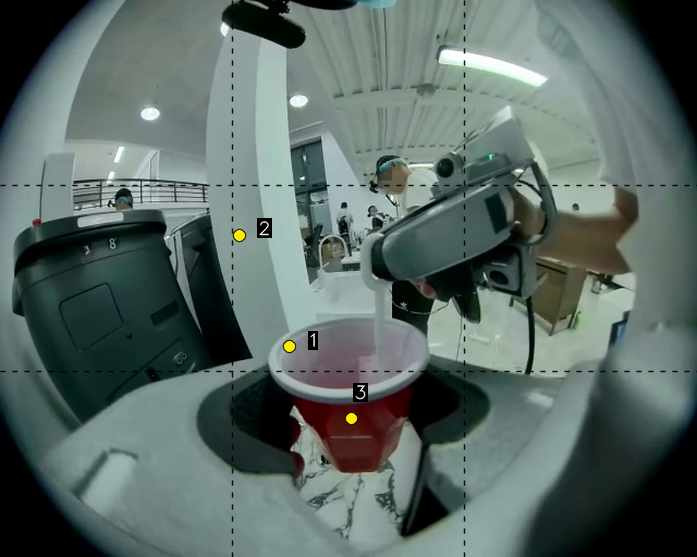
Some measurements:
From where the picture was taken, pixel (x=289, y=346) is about 7.6 centimeters away.
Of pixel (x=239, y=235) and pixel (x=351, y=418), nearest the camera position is pixel (x=351, y=418).
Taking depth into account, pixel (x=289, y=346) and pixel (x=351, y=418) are 4.4 centimeters apart.
